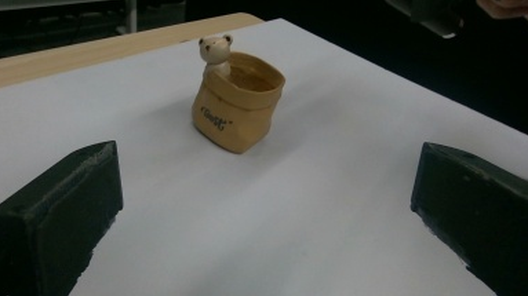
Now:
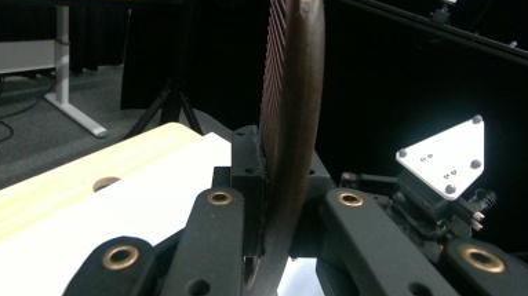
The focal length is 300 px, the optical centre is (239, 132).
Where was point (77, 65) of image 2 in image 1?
[143, 3]
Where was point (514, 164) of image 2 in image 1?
out of view
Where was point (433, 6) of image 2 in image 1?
out of view
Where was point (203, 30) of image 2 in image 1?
out of view
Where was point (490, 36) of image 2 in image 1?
out of view
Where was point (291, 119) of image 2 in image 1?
moved
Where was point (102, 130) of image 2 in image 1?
hidden
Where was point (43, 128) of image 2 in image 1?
hidden
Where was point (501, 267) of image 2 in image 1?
on the gripper
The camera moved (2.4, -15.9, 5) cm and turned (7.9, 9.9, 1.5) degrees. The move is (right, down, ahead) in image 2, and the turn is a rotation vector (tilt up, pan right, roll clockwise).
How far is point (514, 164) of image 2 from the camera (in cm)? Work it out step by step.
In image 1: out of view, so can't triangulate
Estimated depth ≈ 104.3 cm
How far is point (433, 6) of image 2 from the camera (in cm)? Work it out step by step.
In image 1: out of view, so can't triangulate
Estimated depth ≈ 101.8 cm
